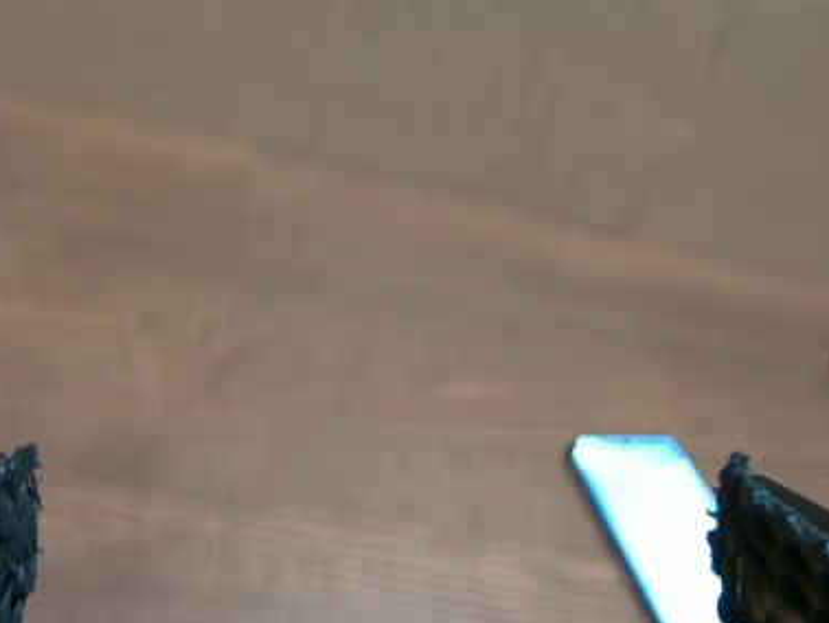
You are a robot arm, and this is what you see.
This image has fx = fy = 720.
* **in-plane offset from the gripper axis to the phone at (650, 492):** 14.9 centimetres to the right, 22.0 centimetres down
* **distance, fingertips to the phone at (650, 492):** 34.8 centimetres
